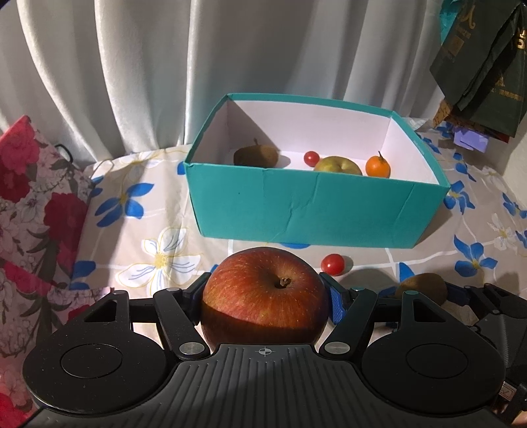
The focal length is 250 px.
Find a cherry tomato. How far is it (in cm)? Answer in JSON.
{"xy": [333, 263], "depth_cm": 25.5}
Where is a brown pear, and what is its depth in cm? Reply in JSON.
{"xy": [430, 284], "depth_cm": 20.3}
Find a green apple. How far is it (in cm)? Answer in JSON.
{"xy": [333, 164], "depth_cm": 31.0}
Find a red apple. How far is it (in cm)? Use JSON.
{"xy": [264, 296], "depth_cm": 10.0}
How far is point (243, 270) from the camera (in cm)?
10.8
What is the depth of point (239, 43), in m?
0.340
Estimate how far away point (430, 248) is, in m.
0.289
